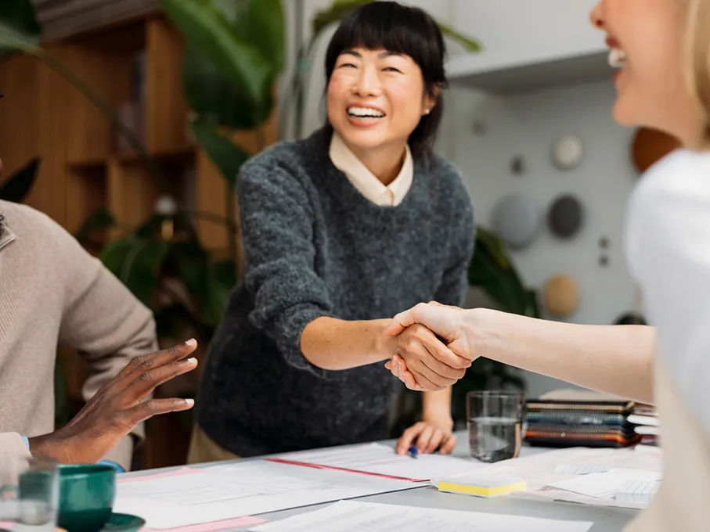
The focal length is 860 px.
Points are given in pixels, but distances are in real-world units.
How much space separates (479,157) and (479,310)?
1.81m

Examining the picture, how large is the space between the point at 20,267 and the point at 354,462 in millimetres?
674

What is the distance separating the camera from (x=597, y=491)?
1.15 meters

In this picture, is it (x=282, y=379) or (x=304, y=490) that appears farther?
(x=282, y=379)

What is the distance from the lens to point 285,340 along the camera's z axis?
4.68 feet

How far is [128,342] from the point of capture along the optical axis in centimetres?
171

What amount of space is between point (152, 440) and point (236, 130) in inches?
52.0

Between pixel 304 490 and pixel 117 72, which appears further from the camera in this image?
pixel 117 72

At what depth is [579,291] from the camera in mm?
2718

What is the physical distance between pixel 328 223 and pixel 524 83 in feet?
4.36

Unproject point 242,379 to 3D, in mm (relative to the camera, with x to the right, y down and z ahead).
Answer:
(-220, 221, 1678)

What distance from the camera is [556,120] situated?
9.13ft

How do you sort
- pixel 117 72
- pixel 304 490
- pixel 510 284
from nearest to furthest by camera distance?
pixel 304 490 → pixel 510 284 → pixel 117 72

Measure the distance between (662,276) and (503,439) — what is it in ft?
3.07

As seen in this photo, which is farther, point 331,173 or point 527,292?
point 527,292

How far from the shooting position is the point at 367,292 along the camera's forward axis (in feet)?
5.44

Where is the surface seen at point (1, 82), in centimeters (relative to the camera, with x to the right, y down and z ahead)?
(-188, -98, 458)

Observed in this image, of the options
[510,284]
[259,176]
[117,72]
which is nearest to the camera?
[259,176]

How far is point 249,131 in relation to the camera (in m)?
3.04

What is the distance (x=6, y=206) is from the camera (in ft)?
5.05

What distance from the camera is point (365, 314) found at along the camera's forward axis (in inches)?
65.4

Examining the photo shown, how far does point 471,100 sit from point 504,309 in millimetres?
818

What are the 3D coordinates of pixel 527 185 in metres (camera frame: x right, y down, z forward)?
(0.57, -0.27, 2.85)
